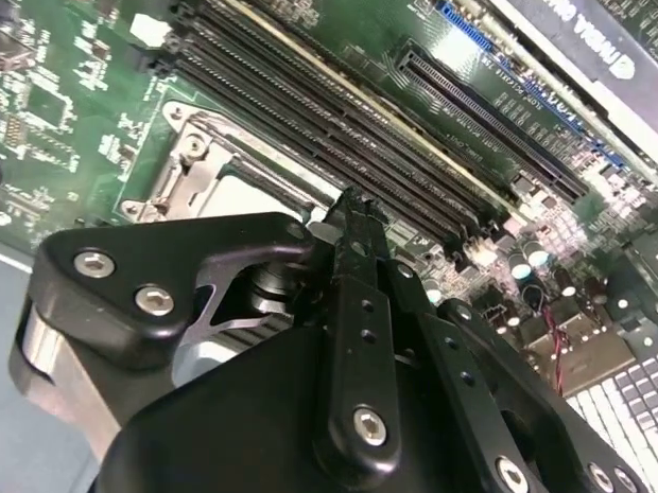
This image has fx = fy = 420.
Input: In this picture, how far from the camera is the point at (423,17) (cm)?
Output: 13.7 centimetres
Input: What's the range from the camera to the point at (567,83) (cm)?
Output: 8.3 centimetres
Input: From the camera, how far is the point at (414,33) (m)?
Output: 0.140 metres
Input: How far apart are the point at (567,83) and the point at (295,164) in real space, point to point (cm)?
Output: 10.7 centimetres
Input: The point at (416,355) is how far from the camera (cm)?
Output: 9.3 centimetres
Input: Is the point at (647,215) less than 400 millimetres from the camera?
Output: yes
